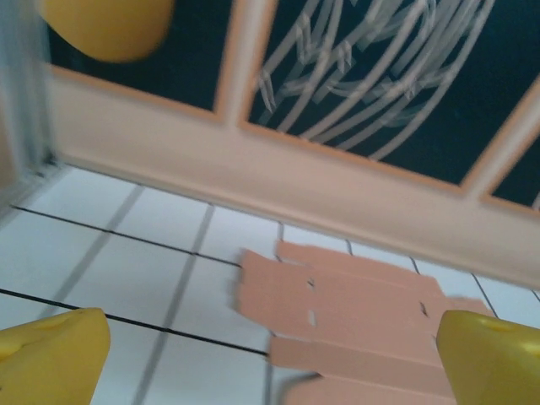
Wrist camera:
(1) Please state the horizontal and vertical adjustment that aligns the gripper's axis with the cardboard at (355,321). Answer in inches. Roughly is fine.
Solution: right: 4 inches, down: 8 inches
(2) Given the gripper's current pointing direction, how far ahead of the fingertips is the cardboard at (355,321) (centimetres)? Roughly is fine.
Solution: 20 centimetres
